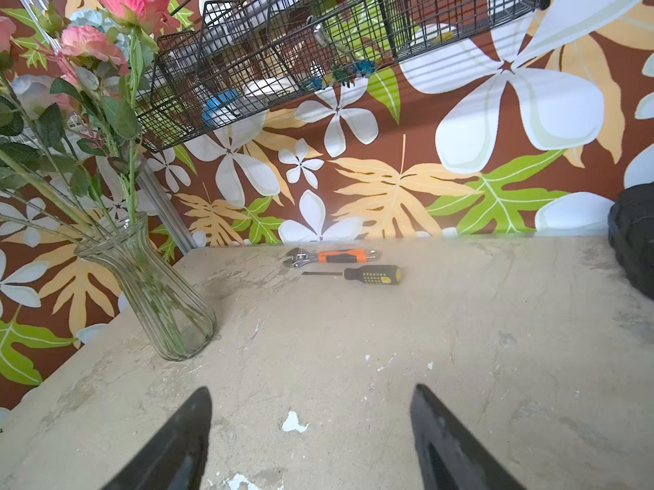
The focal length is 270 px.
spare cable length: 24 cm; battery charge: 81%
the depth at the point at (536, 171)?
41.1 centimetres
How far away does the point at (312, 350) sit from the point where this was shot?
37.7 centimetres
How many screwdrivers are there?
Just one.
What's the as-the-crow-flies distance from the wrench at (329, 257) to the screwdriver at (371, 274)?
11.4 centimetres
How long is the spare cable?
The spare cable is 24 cm long.
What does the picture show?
A worn, pale surface holds a glass vase of flowers, an adjustable wrench and a screwdriver, with a floral-patterned backdrop and black wire baskets behind, and two dark gripper fingers in front.
the wrench at (329, 257) or the screwdriver at (371, 274) nearer to camera
The screwdriver
